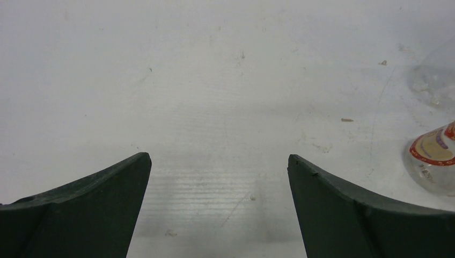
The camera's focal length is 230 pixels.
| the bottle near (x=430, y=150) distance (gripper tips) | 18.4 cm. |
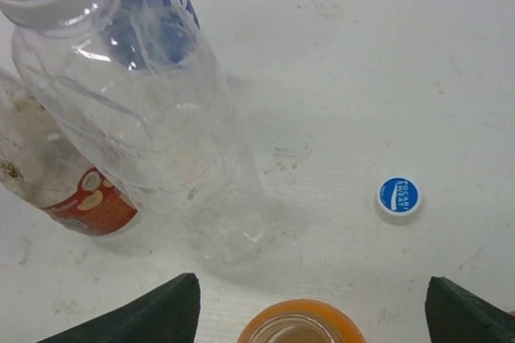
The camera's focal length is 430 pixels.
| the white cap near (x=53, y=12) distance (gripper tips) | 10.8 cm. |
